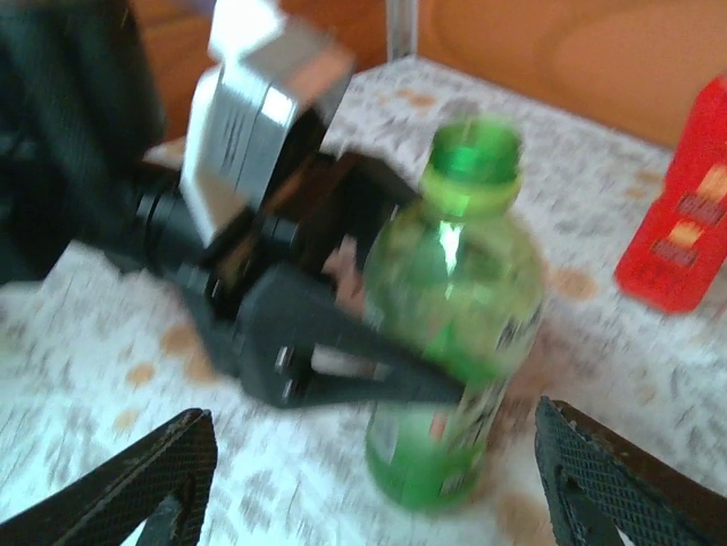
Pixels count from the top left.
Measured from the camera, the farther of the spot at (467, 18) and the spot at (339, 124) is the spot at (467, 18).
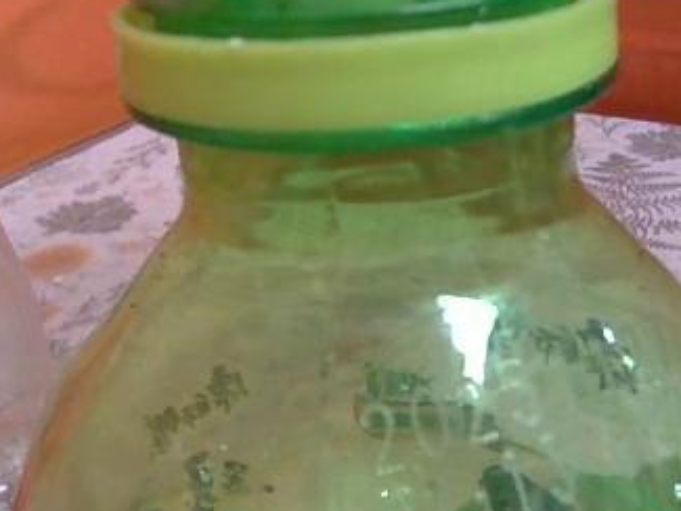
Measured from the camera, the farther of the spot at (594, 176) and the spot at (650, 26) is the spot at (650, 26).
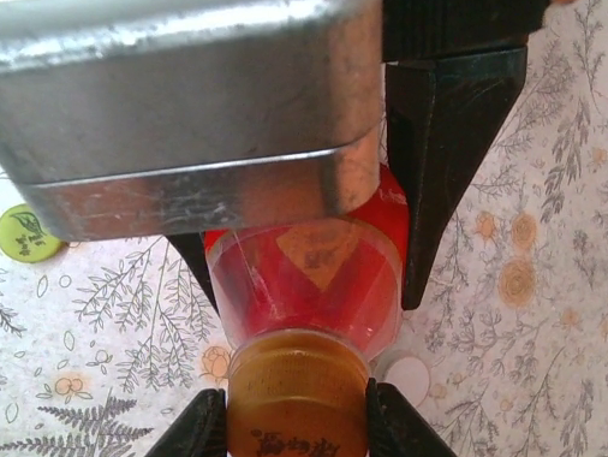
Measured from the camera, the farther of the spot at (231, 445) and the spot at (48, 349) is the spot at (48, 349).
